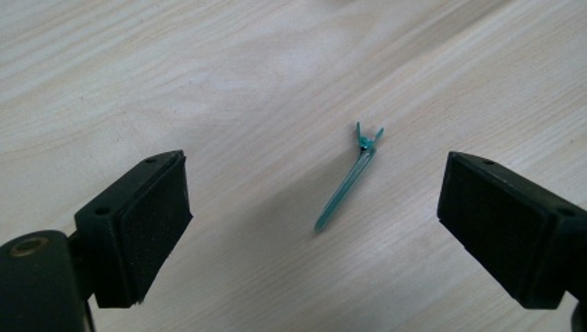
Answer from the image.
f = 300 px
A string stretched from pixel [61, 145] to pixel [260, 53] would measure 10.4cm.
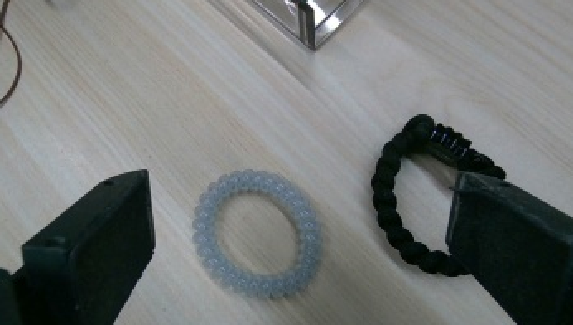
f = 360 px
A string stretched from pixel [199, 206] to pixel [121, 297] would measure 7.0cm.
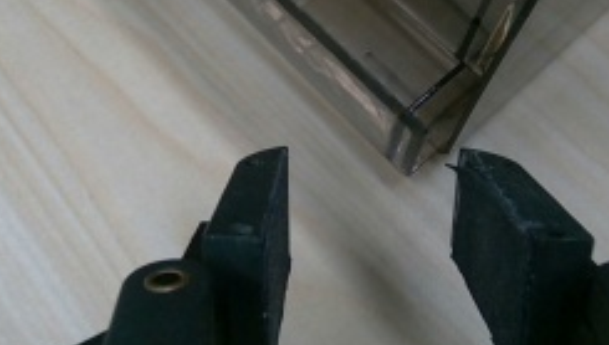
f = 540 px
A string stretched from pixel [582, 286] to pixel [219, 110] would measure 10.8cm.
